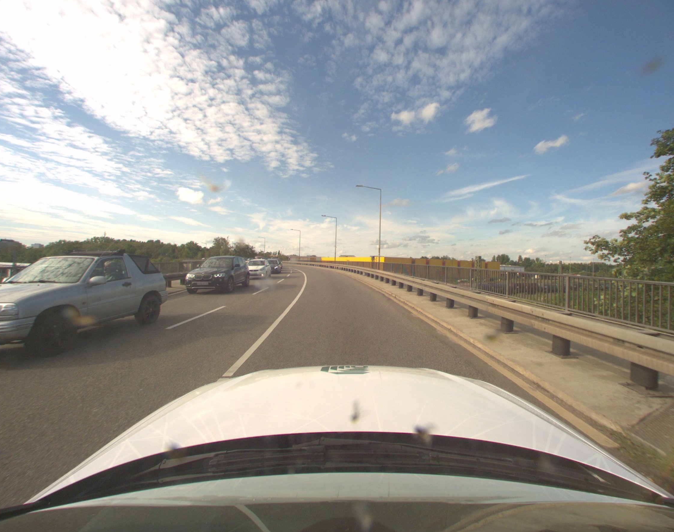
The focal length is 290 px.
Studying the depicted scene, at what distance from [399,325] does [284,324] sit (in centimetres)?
260

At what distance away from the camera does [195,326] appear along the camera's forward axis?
663 centimetres

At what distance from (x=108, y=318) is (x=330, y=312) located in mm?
4929

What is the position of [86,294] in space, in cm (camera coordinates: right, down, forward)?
(-451, 49, 530)

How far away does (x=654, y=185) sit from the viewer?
33.5 ft

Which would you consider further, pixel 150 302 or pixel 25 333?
pixel 150 302

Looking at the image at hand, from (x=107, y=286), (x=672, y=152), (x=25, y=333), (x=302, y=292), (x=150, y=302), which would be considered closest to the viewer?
(x=25, y=333)

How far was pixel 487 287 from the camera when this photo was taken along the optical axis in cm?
1101

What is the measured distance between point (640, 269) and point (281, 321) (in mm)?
12348

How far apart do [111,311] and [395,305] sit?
7.15 metres

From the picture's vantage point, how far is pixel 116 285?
5984 millimetres

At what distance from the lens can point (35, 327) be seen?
4.48m

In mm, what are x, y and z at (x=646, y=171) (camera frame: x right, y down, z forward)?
(11237, -3385, 10204)

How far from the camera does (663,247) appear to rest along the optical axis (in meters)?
6.94

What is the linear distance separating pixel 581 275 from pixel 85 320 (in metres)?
10.5

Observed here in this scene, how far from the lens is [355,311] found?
8.37 meters

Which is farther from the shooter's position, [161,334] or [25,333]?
[161,334]

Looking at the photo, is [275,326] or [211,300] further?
[211,300]

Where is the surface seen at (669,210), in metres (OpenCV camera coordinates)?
(9.72, -1.60, 8.24)

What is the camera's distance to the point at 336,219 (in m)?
50.1

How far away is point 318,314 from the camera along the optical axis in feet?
25.5

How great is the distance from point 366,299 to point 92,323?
748 cm

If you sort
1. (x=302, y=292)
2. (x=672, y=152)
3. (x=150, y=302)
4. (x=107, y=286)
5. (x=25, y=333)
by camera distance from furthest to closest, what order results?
1. (x=302, y=292)
2. (x=672, y=152)
3. (x=150, y=302)
4. (x=107, y=286)
5. (x=25, y=333)
